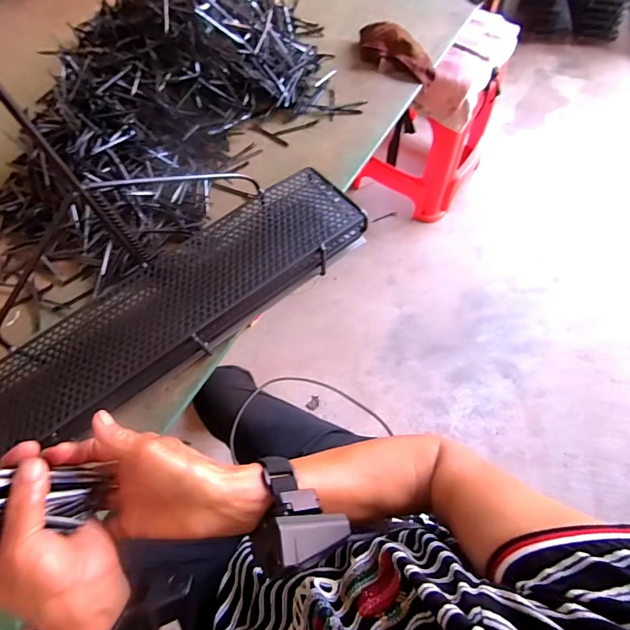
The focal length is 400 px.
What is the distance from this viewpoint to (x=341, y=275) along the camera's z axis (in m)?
1.240

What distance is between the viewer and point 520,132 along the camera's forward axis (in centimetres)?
140.5

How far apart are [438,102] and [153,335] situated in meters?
0.870

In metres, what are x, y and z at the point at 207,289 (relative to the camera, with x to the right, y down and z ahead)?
(-0.152, -0.036, 0.568)

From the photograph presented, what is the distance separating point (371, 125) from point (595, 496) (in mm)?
1054

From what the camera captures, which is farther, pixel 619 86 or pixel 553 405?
pixel 619 86

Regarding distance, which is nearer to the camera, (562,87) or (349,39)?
(349,39)

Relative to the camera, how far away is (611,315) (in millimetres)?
1092

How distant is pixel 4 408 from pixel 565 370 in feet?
3.994

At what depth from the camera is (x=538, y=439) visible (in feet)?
3.400

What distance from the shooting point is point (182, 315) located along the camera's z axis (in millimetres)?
554

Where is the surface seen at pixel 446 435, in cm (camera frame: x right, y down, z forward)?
(35.5, 32.4, 108.8)

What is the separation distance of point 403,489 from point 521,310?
94.6cm

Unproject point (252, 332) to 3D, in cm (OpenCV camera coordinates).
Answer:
(-18.3, 5.2, 118.6)

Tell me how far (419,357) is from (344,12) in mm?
851

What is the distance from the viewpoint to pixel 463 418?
1.077 m

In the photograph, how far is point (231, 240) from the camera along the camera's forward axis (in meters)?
0.596

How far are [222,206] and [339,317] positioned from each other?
554mm

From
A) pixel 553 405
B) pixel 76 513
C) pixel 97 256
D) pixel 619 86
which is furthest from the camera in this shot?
pixel 619 86

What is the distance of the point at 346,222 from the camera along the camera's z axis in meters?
0.603

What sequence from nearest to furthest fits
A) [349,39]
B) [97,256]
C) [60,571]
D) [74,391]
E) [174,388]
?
[60,571] < [74,391] < [174,388] < [97,256] < [349,39]

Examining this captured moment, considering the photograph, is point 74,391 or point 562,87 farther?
point 562,87

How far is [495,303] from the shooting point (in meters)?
1.152
